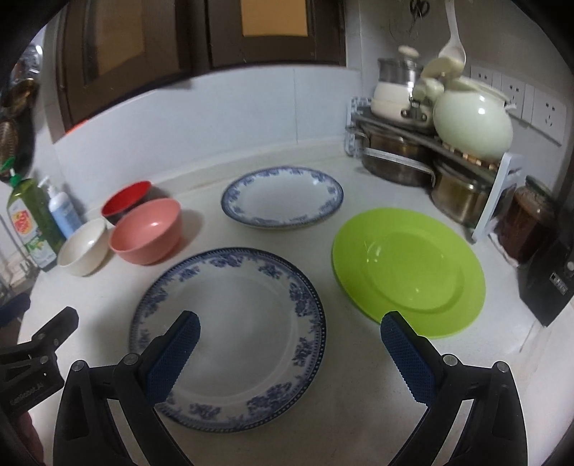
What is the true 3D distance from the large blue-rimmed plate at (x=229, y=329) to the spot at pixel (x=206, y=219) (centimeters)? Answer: 21.7 centimeters
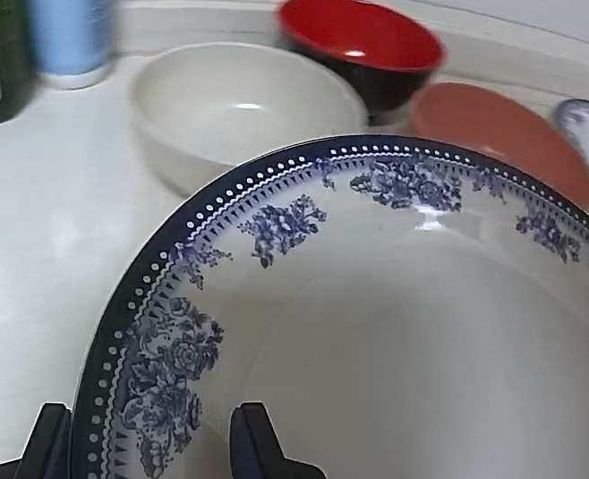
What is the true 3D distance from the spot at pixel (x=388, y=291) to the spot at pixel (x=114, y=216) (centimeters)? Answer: 17.3 centimeters
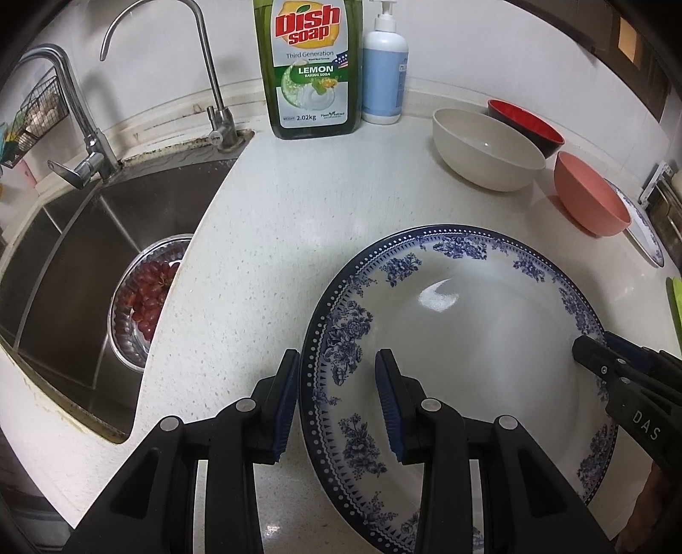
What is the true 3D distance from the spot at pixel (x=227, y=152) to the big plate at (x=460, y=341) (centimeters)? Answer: 34.1 centimeters
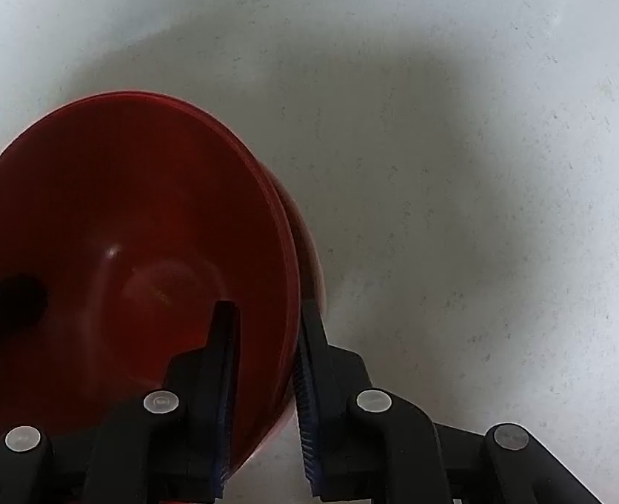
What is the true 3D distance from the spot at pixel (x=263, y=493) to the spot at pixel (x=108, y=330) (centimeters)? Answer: 9.8 centimeters
